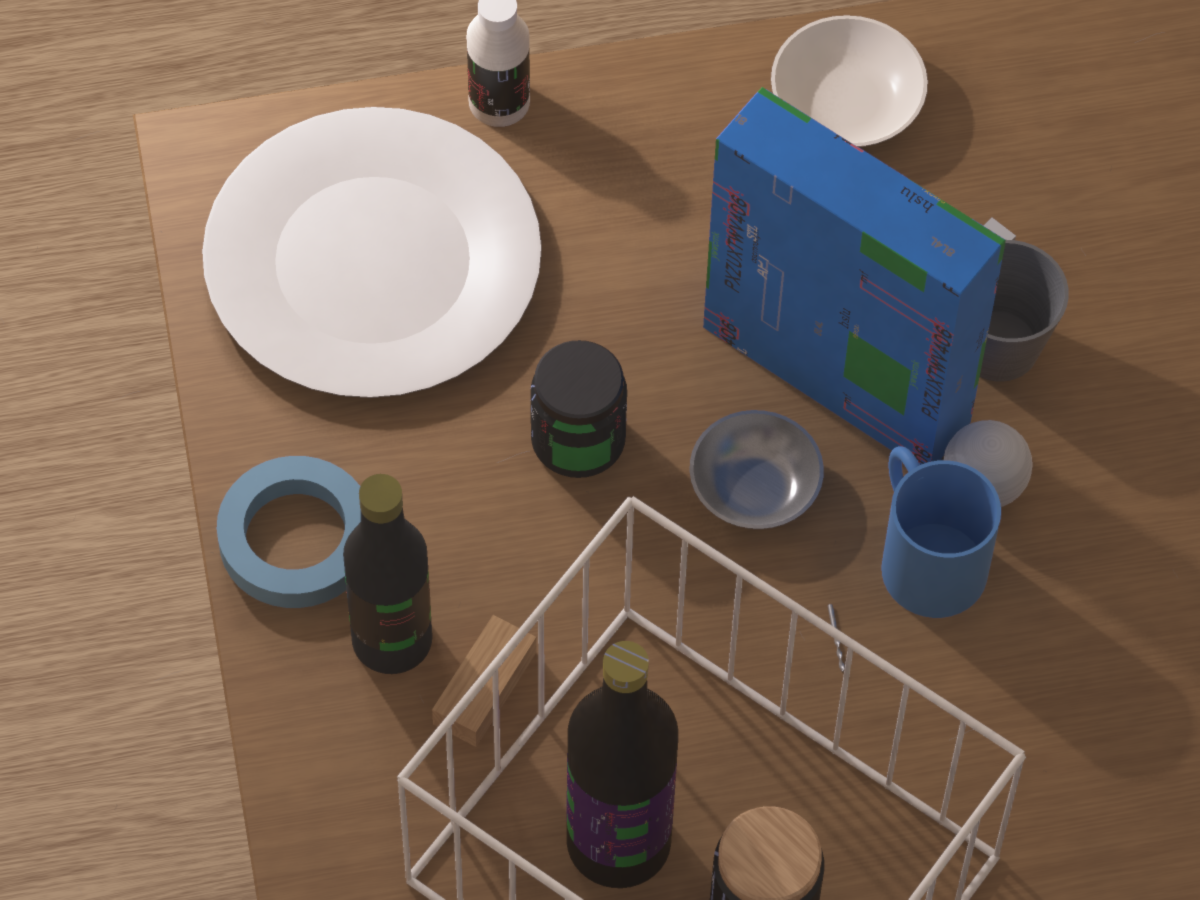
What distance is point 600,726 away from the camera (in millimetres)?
2685

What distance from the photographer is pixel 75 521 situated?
3945 mm

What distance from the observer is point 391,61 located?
165.61 inches

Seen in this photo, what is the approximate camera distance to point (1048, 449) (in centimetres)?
304.7

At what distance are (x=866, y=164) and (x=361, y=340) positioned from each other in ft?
1.497

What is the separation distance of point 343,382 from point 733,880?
548 mm

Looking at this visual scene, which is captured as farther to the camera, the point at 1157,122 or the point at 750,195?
the point at 1157,122

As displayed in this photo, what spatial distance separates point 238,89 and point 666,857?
1532mm

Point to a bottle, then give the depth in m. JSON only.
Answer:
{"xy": [387, 582], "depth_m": 2.824}

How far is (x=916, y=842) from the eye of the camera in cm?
289.2

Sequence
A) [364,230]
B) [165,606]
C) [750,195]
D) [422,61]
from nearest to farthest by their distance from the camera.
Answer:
[750,195] < [364,230] < [165,606] < [422,61]

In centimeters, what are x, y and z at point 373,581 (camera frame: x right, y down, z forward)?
(-16.0, 9.3, 282.5)

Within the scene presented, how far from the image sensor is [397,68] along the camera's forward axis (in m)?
4.202

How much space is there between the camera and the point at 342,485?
2998mm

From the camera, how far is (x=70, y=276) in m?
4.078

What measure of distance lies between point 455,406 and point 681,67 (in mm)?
358

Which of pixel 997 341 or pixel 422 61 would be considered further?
pixel 422 61

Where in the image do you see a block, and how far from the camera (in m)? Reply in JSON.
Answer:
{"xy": [473, 668], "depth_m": 2.925}

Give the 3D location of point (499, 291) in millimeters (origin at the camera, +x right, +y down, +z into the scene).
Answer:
(-78, -123, 3093)
